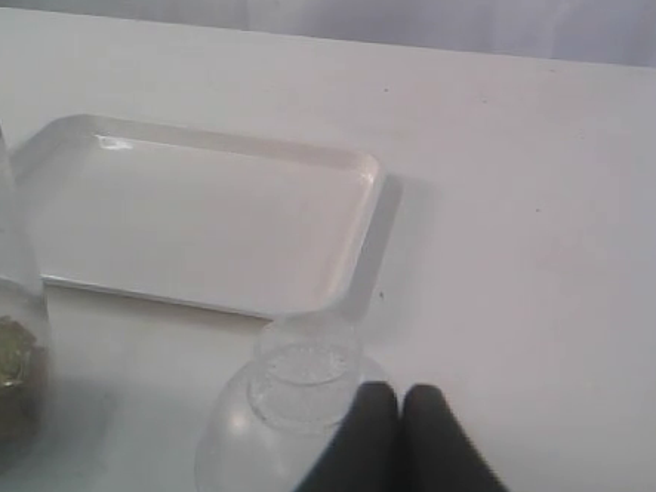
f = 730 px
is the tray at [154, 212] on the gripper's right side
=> nope
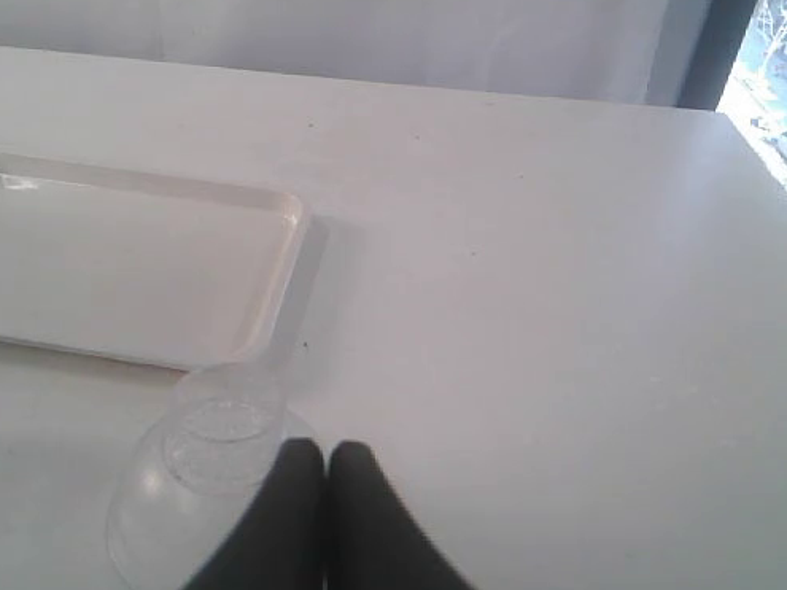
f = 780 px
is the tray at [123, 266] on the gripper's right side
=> nope
